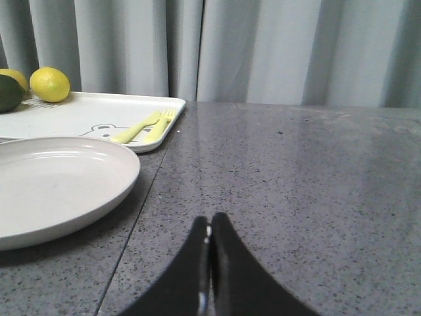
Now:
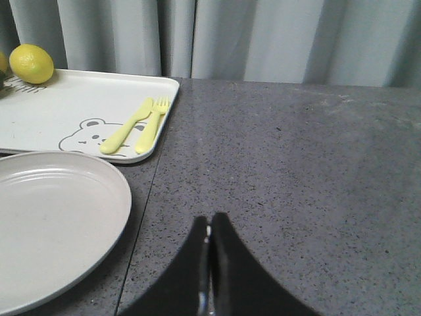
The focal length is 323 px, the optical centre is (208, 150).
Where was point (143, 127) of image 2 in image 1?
[150, 129]
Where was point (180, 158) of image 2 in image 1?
[186, 151]
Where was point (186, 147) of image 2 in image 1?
[192, 144]
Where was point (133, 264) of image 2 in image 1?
[141, 220]
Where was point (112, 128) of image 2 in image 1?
[122, 130]
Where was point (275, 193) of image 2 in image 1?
[279, 174]
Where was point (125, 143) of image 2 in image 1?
[134, 139]
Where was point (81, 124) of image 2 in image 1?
[92, 128]
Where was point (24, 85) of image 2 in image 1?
[41, 103]
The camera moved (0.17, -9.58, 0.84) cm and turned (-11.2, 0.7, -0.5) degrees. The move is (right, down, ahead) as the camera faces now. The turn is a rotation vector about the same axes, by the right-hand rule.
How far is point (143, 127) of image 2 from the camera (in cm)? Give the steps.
In image 1: (150, 129)
Lens distortion: small
Without the rotation = (150, 129) rotated by (11.2, -0.7, 0.5) degrees = (144, 63)
Shift in y = 63 - 127 = -64 px
Pixels from centre = 63 - 150 = -87 px
Depth = (focal length × move down - pixels from centre × move ahead) / shift = (323 × (-9.58) - (-87) × 0.84) / (-64) = (-3094.34 - (-73.08)) / (-64) = -3021.26 / (-64) = 47.2 cm
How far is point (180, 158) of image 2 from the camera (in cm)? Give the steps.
In image 1: (186, 151)
Lens distortion: small
Without the rotation = (186, 151) rotated by (11.2, -0.7, 0.5) degrees = (182, 87)
Shift in y = 87 - 158 = -71 px
Pixels from centre = 87 - 150 = -63 px
Depth = (focal length × move down - pixels from centre × move ahead) / shift = (323 × (-9.58) - (-63) × 0.84) / (-71) = (-3094.34 - (-52.92)) / (-71) = -3041.42 / (-71) = 42.8 cm
